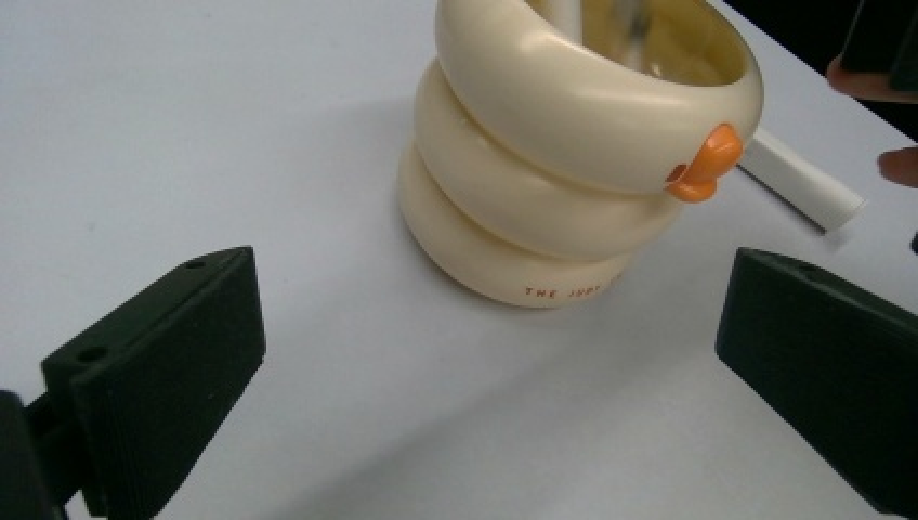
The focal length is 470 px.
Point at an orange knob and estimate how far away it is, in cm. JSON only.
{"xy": [709, 163], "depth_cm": 11.8}
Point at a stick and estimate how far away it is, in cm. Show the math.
Position in the image: (802, 180)
Edge pixels: (786, 202), (811, 165)
Size in pixels = sqrt((811 - 786)^2 + (202 - 165)^2) = 45 px
True size: about 2.4 cm
Distance = focal length * true size / size in pixels = 470 * 2.4 / 45 = 25.1 cm
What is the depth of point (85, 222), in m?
0.157
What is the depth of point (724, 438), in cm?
17.6
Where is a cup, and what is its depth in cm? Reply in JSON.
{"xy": [561, 163], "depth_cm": 12.2}
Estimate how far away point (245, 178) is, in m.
0.185
